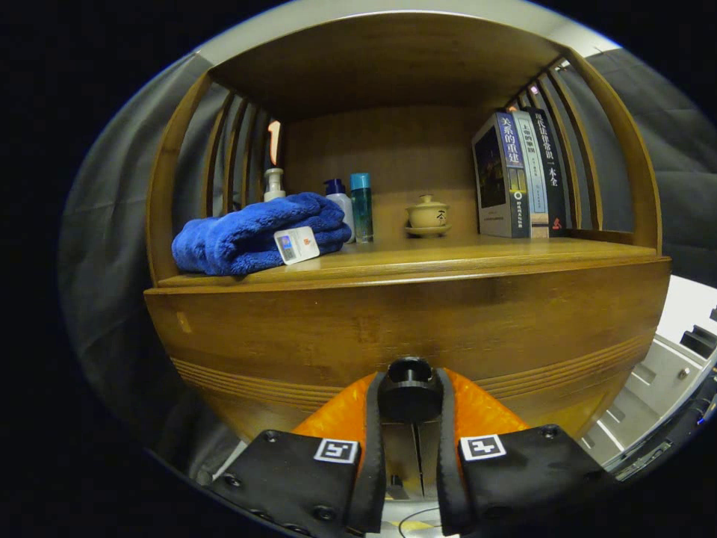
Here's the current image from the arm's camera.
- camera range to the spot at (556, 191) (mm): 273
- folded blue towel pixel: (248, 235)
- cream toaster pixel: no cream toaster visible
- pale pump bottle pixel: (274, 184)
